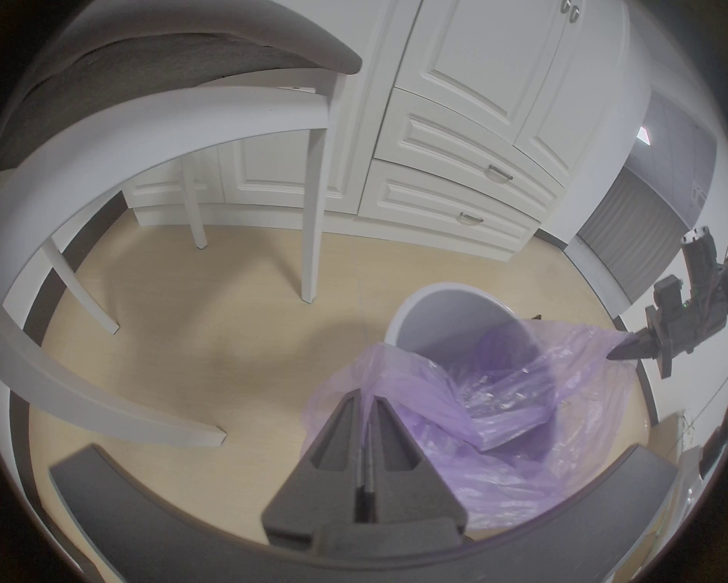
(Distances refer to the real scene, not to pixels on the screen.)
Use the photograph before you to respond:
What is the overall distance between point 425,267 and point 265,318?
19.87 inches

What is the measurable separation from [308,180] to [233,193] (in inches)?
15.08

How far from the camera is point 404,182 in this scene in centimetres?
52.0

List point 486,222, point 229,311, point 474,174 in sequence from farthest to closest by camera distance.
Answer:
point 486,222
point 474,174
point 229,311

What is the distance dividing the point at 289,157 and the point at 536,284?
3.965 ft

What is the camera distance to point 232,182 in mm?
436

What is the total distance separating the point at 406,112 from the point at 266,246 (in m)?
0.512

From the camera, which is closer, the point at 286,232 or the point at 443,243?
the point at 286,232

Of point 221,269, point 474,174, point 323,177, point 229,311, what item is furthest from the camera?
point 474,174

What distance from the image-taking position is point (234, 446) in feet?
0.756

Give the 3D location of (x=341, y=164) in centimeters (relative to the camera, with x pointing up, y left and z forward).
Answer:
(33.0, 5.9, 46.0)

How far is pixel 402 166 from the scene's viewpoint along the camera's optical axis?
479mm

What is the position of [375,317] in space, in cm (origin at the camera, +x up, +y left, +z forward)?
(-6.2, -2.6, 46.9)

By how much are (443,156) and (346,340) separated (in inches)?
21.32

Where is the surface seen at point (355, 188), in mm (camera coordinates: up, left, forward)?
(291, 23, 521)

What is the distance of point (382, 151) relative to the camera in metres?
0.442

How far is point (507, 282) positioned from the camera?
2.460 feet

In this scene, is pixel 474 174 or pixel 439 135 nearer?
pixel 439 135

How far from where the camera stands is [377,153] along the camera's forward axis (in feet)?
1.460

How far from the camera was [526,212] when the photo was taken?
618mm

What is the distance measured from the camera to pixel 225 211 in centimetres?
50.5

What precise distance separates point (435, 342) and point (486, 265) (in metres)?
0.682

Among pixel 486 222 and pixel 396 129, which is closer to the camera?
pixel 396 129
